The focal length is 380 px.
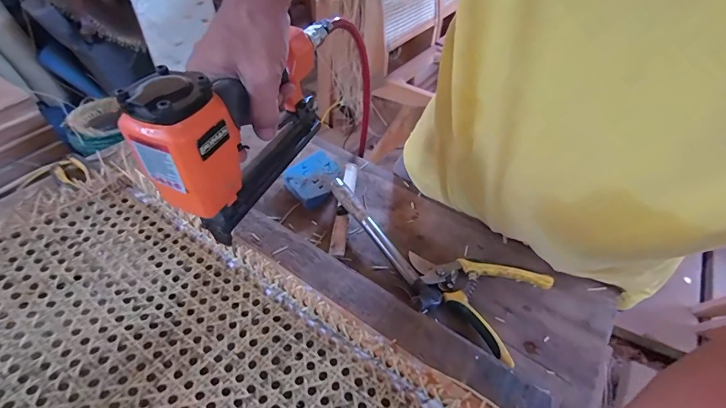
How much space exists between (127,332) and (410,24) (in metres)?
1.572

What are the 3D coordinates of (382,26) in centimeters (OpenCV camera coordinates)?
(7.5, -70.1, 149.7)

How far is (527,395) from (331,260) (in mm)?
232

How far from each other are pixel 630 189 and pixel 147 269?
413 millimetres

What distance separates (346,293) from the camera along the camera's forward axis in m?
0.403

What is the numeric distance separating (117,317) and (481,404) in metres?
0.315

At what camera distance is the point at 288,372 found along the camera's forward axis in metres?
0.315

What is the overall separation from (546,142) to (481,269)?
0.890ft

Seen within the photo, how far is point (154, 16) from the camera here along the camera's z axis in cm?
175.3

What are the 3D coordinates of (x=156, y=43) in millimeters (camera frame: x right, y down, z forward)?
(-969, -756, 1781)

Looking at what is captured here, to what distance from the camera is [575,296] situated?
509 millimetres

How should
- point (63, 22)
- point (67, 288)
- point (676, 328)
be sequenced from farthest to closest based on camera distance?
point (63, 22) → point (676, 328) → point (67, 288)

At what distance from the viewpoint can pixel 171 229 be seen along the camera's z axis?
0.415 meters

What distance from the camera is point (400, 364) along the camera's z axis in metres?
0.317

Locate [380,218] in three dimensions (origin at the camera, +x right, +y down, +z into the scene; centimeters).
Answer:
(2.7, 2.2, 59.3)

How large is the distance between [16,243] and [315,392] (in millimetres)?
319

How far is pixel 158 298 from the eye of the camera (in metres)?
0.352

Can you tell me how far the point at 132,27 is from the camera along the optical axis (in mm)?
1749

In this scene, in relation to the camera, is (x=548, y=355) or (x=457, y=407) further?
(x=548, y=355)

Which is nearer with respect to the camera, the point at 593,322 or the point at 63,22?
the point at 593,322

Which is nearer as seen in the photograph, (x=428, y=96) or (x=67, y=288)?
(x=67, y=288)

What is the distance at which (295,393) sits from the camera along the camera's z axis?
30.3 centimetres

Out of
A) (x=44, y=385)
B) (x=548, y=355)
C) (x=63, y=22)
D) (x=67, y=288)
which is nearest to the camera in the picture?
(x=44, y=385)
